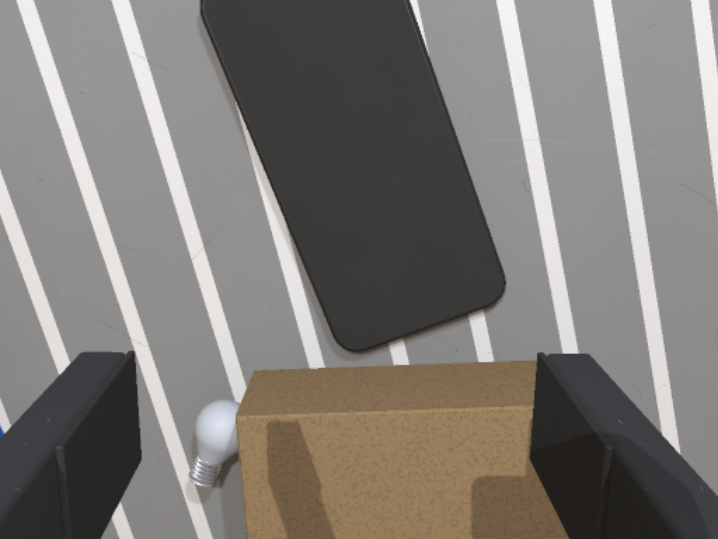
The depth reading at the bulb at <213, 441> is 315 millimetres.
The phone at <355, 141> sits 300 millimetres from the camera.
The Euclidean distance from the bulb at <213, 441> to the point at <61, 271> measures 95 millimetres.
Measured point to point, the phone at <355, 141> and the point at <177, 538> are 197 millimetres apart.
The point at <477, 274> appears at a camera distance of 312 millimetres.
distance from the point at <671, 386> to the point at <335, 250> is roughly 154 millimetres
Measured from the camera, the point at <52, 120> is 308 millimetres away.
